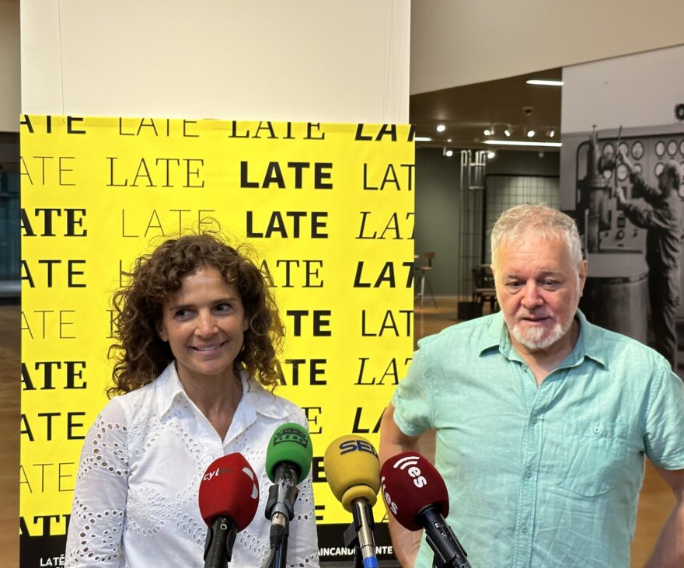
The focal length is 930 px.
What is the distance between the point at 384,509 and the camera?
3.79 meters

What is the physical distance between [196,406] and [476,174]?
42.4ft

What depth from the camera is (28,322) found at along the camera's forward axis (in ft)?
11.8

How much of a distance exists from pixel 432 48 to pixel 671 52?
2.60 m

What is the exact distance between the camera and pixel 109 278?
12.0ft

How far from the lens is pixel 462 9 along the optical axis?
27.5 ft

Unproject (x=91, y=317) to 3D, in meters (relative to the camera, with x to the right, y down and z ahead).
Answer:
(-0.98, 0.13, 3.64)

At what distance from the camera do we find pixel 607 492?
6.32ft

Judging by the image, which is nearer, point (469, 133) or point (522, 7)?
point (522, 7)

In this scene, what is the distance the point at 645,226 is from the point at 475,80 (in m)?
2.03

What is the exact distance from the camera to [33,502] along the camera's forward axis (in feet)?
11.8

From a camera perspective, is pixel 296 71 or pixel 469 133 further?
pixel 469 133

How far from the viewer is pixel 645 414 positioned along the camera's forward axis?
1943 millimetres

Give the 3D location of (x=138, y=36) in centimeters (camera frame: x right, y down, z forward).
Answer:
(-80, -98, 368)

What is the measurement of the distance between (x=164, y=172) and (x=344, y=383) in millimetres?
1140

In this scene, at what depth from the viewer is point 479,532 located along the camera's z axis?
1.98 metres

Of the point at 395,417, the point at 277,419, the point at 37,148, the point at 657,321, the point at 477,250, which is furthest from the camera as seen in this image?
the point at 477,250

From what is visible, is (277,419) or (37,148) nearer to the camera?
(277,419)

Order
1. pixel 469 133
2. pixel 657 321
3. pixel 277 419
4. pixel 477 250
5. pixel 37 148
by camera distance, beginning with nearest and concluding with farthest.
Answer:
1. pixel 277 419
2. pixel 37 148
3. pixel 657 321
4. pixel 469 133
5. pixel 477 250

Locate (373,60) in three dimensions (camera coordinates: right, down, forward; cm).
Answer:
(13, -94, 392)

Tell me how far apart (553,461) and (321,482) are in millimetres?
2098

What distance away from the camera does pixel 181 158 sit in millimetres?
3698

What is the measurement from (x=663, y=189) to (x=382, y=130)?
178 inches
